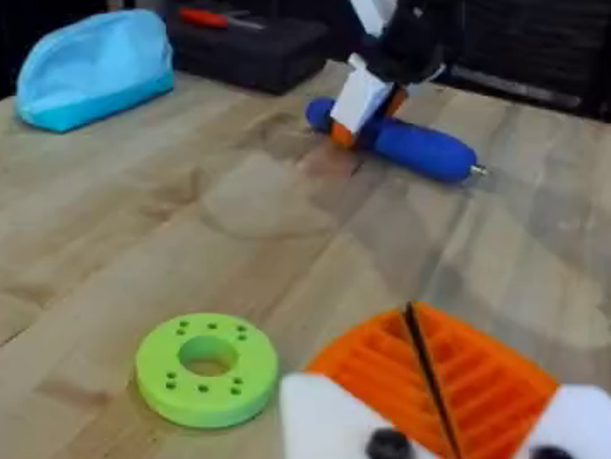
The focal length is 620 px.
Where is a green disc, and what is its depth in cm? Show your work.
Position in the image: (207, 360)
Endpoints: (136, 370), (276, 370)
Apparent size = 276 − 136 = 140 px
Real size ≈ 8.5 cm
Depth = focal length × real size ÷ apparent size = 620 × 8.5 ÷ 140 = 37.6 cm
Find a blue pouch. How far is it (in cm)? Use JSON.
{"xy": [96, 65], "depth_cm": 70.0}
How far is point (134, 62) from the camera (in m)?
0.734
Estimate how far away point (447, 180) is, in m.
0.640
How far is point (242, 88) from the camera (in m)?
0.831
